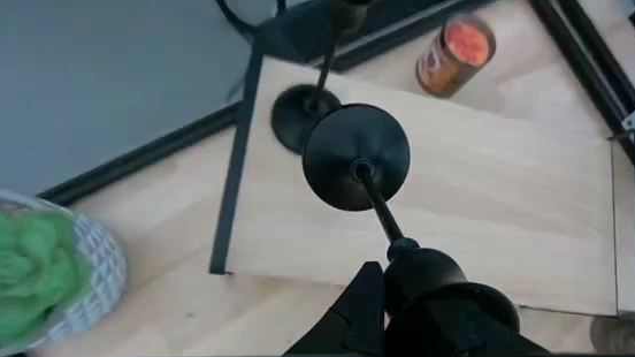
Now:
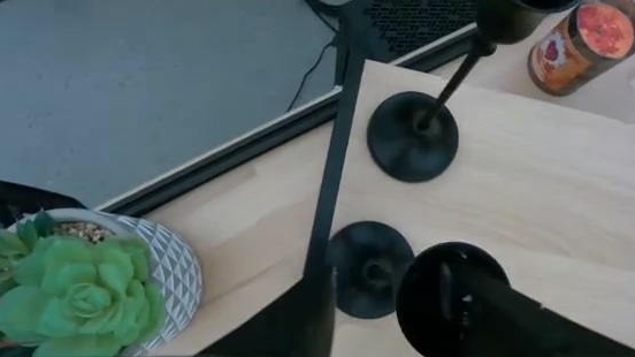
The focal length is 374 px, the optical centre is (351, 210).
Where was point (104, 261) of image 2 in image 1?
[26, 233]
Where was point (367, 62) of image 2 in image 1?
[265, 58]
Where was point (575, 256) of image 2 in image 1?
[444, 213]
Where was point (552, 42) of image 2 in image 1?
[431, 53]
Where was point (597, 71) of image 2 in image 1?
[465, 76]
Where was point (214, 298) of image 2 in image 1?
[139, 283]
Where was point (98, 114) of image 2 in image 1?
[2, 129]
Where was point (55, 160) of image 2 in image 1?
out of view
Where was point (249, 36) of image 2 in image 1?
[172, 51]
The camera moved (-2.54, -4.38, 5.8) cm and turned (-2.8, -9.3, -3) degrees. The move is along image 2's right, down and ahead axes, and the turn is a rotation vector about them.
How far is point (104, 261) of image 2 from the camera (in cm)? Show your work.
Match in image 1: (26, 233)
Lens distortion: small
Corrected for the turn = (26, 233) rotated by (2.8, 9.3, 3) degrees = (120, 199)
Parallax in y = 199 − 261 = -62 px
Pixels from centre = 199 − 210 = -11 px
Depth = (focal length × move down − pixels from centre × move ahead) / parallax = (374 × (-4.38) − (-11) × 5.8) / (-62) = (-1638.12 − (-63.8)) / (-62) = -1574.32 / (-62) = 25.4 cm
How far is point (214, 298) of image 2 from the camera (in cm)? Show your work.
Match in image 1: (139, 283)
Lens distortion: small
Corrected for the turn = (139, 283) rotated by (2.8, 9.3, 3) degrees = (212, 251)
Parallax in y = 251 − 298 = -47 px
Pixels from centre = 251 − 210 = 41 px
Depth = (focal length × move down − pixels from centre × move ahead) / parallax = (374 × (-4.38) − 41 × 5.8) / (-47) = (-1638.12 − 237.8) / (-47) = -1875.92 / (-47) = 39.9 cm
